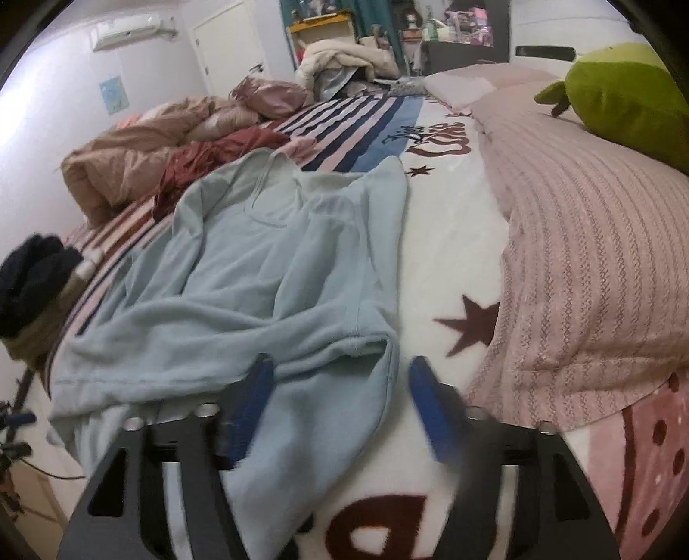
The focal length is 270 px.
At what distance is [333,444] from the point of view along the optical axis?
0.117m

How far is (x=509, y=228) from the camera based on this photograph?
0.183 m

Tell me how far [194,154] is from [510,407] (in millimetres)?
614

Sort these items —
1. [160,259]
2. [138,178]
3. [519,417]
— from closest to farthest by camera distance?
1. [519,417]
2. [160,259]
3. [138,178]

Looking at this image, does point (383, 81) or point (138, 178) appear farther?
point (383, 81)

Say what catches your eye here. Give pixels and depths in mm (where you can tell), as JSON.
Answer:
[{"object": "dark red garment", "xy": [215, 160], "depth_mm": 386}, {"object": "tan quilt", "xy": [129, 155], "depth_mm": 540}, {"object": "striped bed blanket", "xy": [358, 129], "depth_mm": 525}, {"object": "pink ribbed pillow", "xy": [581, 259]}, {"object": "green plush toy", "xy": [625, 99]}]

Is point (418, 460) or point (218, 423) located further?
point (418, 460)

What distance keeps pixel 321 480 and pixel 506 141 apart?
362 millimetres

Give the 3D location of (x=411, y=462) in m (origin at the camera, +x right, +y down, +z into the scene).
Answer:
(0.035, 0.081, 0.104)

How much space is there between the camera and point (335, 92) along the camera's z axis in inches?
53.96

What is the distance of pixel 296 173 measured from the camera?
1.042 feet

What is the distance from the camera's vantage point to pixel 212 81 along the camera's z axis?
7.600 ft

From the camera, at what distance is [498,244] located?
0.614 feet

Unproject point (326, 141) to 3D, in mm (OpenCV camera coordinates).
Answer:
(-26, -316, 495)

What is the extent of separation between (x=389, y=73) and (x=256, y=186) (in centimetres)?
168.9

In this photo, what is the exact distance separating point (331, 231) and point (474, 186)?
0.183 metres

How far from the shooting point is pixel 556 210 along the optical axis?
0.121m

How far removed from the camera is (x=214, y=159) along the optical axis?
1.276 ft
